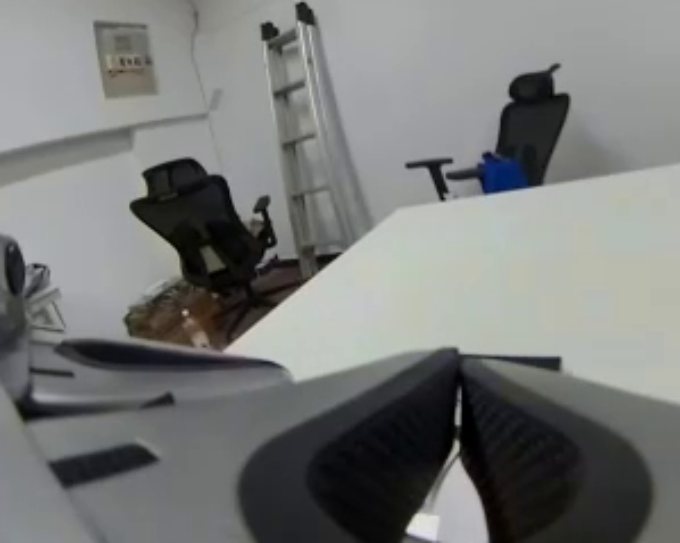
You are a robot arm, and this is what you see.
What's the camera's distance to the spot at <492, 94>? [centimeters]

176.6 cm

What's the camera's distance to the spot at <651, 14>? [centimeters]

104.3 cm

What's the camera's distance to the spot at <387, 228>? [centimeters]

70.1 cm

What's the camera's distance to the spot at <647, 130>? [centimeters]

139.1 cm

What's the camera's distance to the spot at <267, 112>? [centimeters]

259.0 cm

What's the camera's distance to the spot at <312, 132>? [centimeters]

223.9 cm

